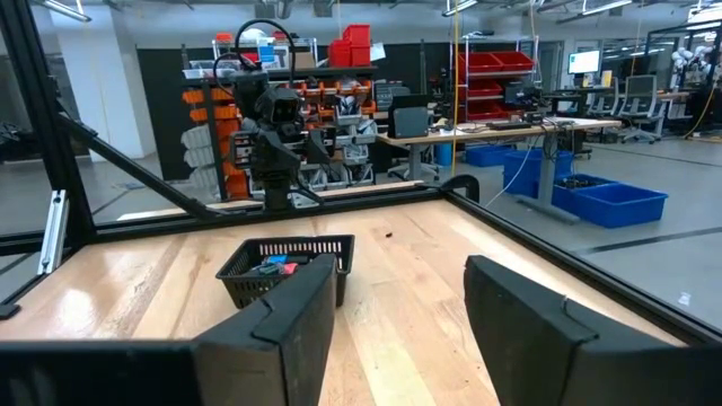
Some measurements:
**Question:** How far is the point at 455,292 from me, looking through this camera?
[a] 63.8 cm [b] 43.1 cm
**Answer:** b

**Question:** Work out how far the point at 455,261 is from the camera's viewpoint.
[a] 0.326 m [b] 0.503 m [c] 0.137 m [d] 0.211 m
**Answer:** b

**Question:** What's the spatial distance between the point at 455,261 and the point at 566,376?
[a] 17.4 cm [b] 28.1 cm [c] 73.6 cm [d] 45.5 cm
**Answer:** d

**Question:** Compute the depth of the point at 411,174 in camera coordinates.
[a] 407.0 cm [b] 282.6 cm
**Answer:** b

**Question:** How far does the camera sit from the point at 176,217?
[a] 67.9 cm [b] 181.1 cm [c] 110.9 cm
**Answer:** a

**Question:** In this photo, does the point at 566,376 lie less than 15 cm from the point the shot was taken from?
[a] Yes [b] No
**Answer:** a

